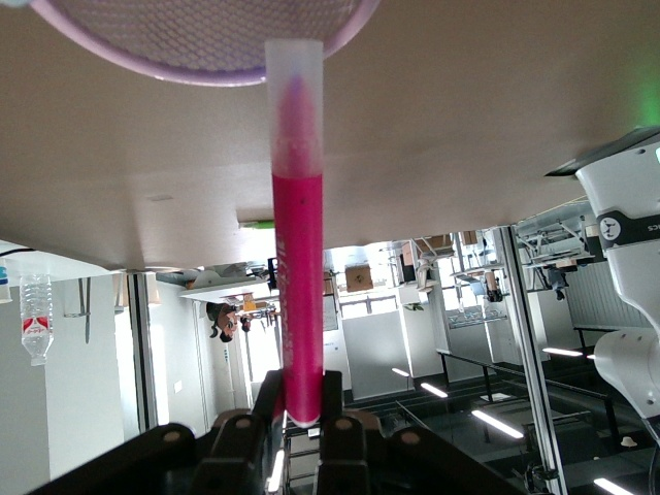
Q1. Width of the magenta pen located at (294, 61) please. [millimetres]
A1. 14 mm

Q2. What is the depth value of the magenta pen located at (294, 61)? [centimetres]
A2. 9.8 cm

